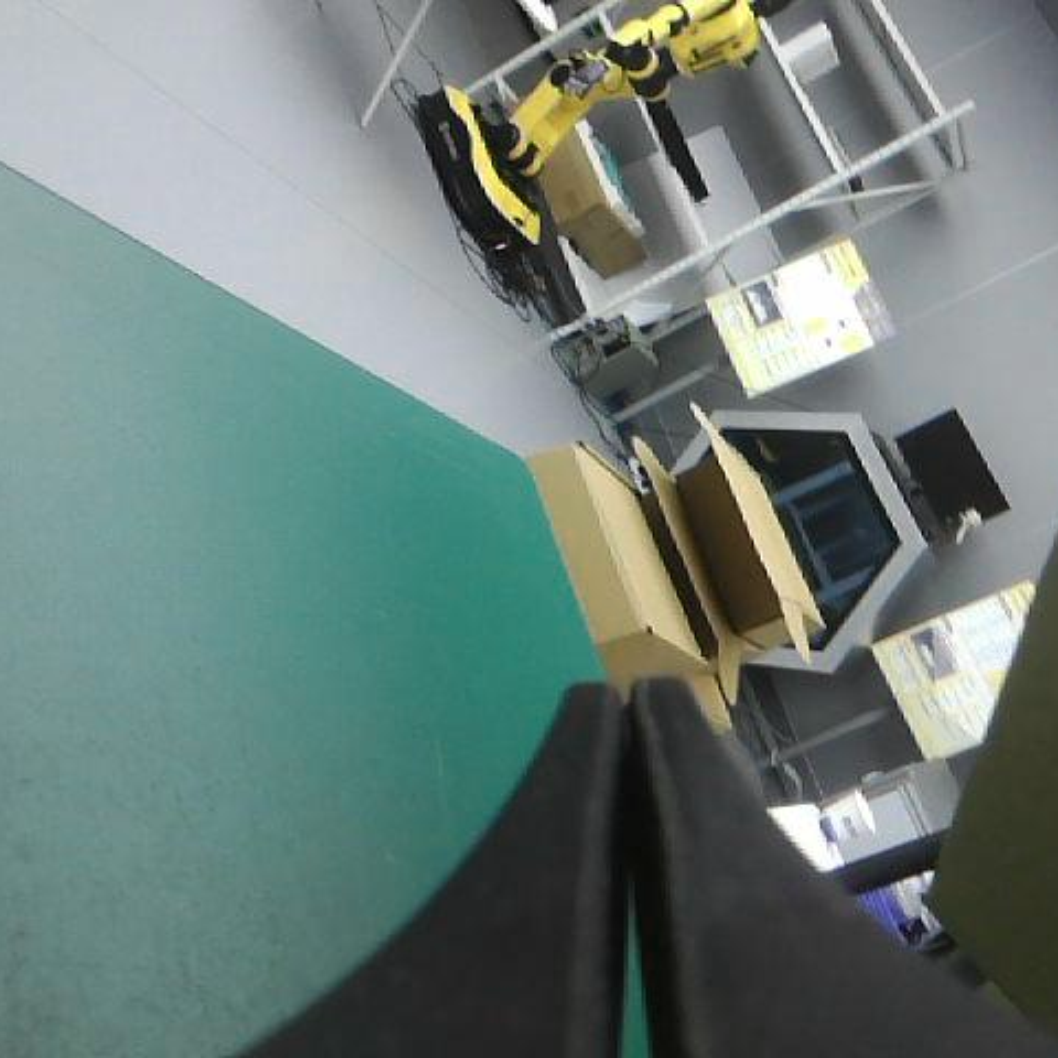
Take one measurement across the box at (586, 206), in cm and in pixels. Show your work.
Physical size ~ 24.2 cm
Opposite edges: (557, 222), (617, 190)
Size in pixels = sqrt((617 - 557)**2 + (222 - 190)**2) = 68 px
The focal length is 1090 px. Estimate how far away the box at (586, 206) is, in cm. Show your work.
Depth = focal length * physical size / size in pixels = 1090 * 24.2 / 68 = 387.9 cm
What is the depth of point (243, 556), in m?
0.55
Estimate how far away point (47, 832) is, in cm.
37.7
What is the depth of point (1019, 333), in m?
3.44
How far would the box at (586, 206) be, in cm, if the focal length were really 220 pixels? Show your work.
Depth = focal length * physical size / size in pixels = 220 * 24.2 / 68 = 78.3 cm
